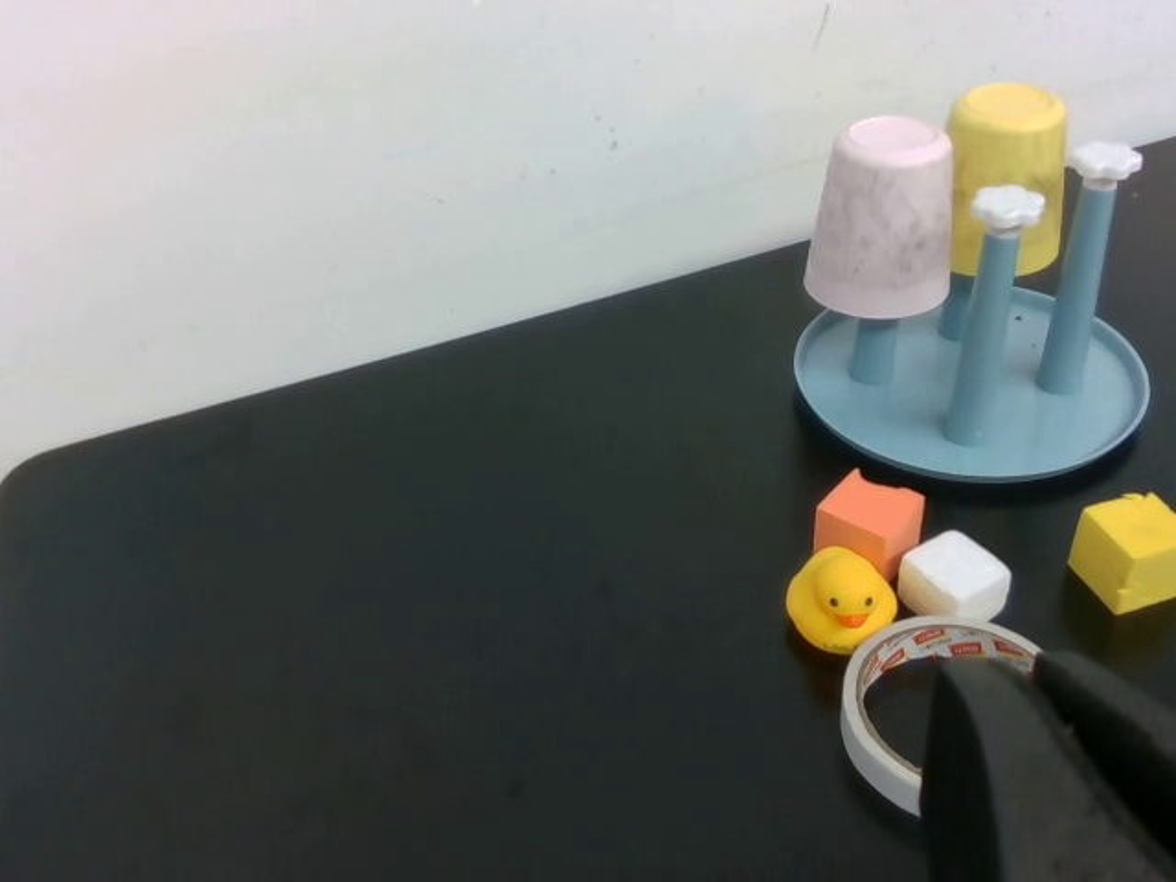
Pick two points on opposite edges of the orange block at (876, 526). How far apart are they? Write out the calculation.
Real size ≈ 4.9 cm
Edge pixels: (820, 505), (918, 542)
Size in the image = √((918 − 820)² + (542 − 505)²) = 105 px
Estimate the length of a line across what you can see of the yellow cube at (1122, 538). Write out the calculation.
Real size ≈ 5.2 cm
Edge pixels: (1122, 498), (1122, 612)
Size in the image = 612 − 498 = 114 px
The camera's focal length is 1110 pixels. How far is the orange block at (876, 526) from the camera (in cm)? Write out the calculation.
Depth = focal length × real size ÷ size in the image = 1110 × 4.9 ÷ 105 = 51.8 cm
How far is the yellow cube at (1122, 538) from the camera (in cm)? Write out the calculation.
Depth = focal length × real size ÷ size in the image = 1110 × 5.2 ÷ 114 = 50.6 cm
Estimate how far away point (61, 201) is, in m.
0.585
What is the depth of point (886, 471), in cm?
59.7
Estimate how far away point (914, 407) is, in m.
0.643
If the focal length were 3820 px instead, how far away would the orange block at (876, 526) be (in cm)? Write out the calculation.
Depth = focal length × real size ÷ size in the image = 3820 × 4.9 ÷ 105 = 178.3 cm
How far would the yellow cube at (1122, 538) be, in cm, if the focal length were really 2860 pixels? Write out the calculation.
Depth = focal length × real size ÷ size in the image = 2860 × 5.2 ÷ 114 = 130.5 cm
